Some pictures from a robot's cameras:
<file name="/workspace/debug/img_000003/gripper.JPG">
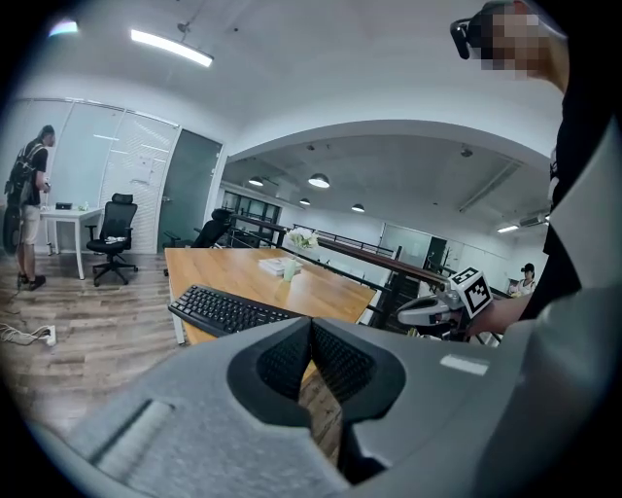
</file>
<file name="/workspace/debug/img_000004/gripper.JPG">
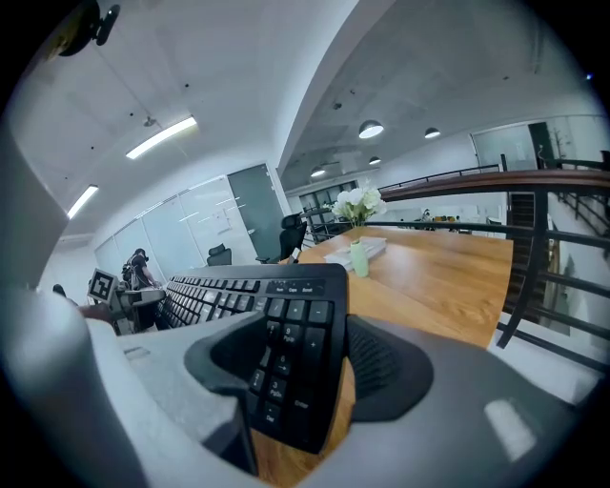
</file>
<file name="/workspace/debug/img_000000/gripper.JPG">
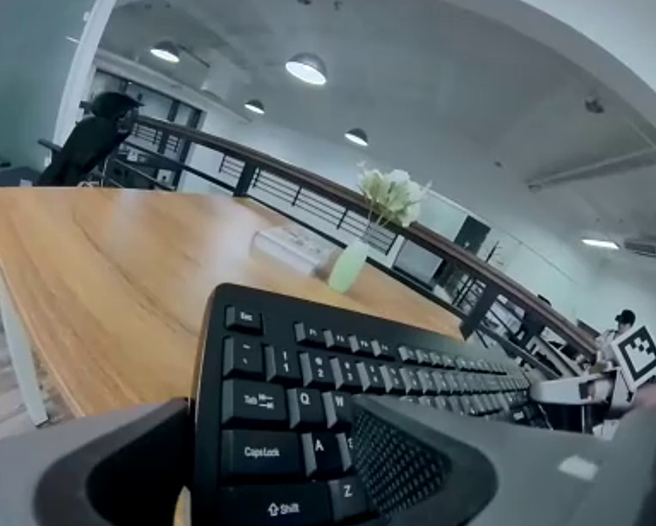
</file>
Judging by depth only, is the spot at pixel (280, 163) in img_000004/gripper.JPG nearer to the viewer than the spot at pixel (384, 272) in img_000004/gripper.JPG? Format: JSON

{"answer": false}

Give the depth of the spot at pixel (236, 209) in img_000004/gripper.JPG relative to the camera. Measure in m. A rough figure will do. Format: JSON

{"answer_m": 2.8}

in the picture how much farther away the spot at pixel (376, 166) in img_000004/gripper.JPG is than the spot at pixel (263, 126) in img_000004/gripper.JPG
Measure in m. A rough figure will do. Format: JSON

{"answer_m": 2.9}

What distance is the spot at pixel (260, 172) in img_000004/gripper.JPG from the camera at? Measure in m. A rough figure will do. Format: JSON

{"answer_m": 2.9}

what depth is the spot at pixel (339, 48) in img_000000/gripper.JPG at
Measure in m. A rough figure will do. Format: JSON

{"answer_m": 3.8}

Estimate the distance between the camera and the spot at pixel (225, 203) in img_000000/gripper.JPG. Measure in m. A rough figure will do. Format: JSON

{"answer_m": 0.9}

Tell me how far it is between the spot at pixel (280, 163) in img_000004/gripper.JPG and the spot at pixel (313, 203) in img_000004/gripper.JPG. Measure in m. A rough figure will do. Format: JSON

{"answer_m": 3.8}

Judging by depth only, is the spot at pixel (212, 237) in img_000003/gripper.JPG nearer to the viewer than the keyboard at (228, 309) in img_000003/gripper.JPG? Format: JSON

{"answer": false}

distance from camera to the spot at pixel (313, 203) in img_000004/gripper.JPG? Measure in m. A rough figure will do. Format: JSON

{"answer_m": 6.4}

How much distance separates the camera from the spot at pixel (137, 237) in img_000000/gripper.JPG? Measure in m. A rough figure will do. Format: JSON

{"answer_m": 0.4}

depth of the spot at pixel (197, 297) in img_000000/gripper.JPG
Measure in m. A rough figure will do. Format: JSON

{"answer_m": 0.3}

